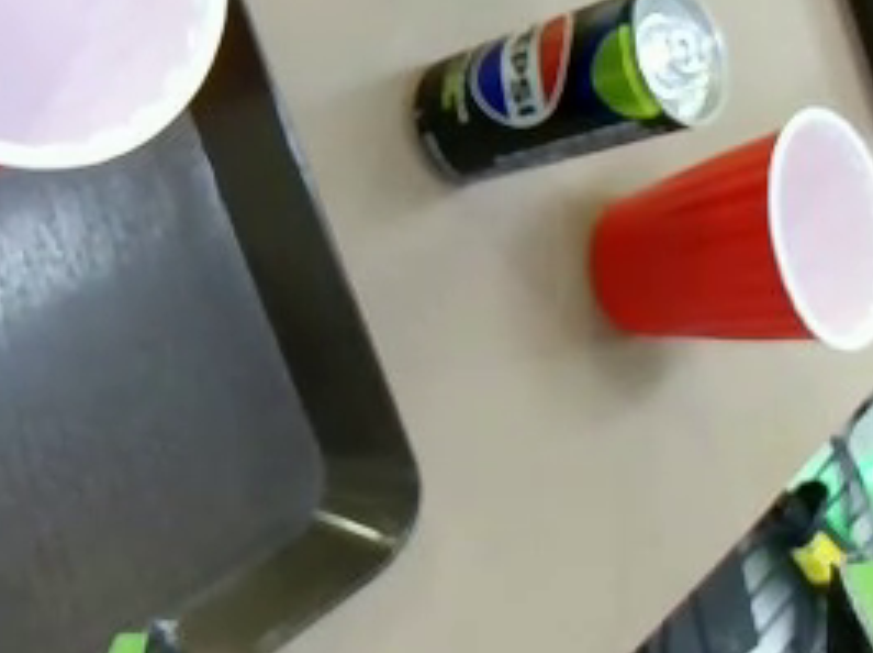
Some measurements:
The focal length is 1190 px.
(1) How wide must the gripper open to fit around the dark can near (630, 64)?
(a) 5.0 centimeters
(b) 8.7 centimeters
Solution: a
